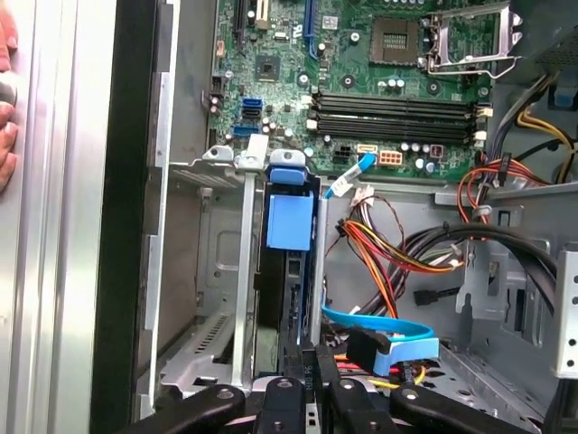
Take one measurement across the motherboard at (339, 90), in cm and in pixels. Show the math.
True span ~ 24.7 cm
Edges: (211, 90), (489, 90)
Span in the image = 489 - 211 = 278 px
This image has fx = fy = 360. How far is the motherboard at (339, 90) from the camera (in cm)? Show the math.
Depth = focal length * true span / span in the image = 360 * 24.7 / 278 = 32.0 cm
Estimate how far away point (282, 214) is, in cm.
17.8
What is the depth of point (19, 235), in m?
0.341
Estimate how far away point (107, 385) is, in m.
0.164
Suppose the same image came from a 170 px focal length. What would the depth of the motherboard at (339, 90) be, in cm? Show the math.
Depth = focal length * true span / span in the image = 170 * 24.7 / 278 = 15.1 cm
